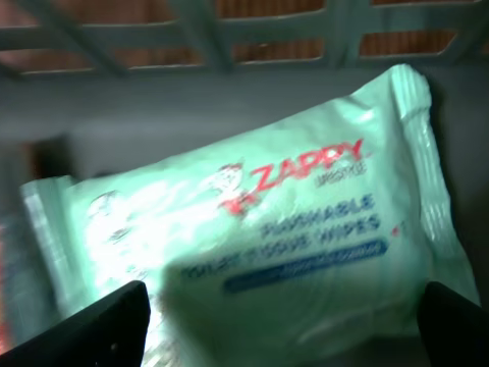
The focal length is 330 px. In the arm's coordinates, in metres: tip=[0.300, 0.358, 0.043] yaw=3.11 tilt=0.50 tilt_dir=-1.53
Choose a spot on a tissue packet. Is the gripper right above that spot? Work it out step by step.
Tissue packet: pixel (281, 232)
Spot straight below the gripper: (277, 297)
Error right in the image ≈ 0.001 m
Error up in the image ≈ 0.019 m
Image right, in the arm's axes = (cos(yaw), sin(yaw)) = (cos(3.11), sin(3.11)) = (-1.000, 0.032)
Image up, in the arm's axes = (-sin(yaw), cos(yaw)) = (-0.032, -1.000)
Move = error right × image right + error up × image up = 0.001 × (-1.000, 0.032) + 0.019 × (-0.032, -1.000) = (-0.002, -0.019) m
Goal = tip + move = (0.300, 0.358) + (-0.002, -0.019) = (0.298, 0.339) m
Length of the move = √((-0.002)² + (-0.019)²) = 0.019 m
Lined up (within 0.02 m)? 0.019 < 0.02, so yes
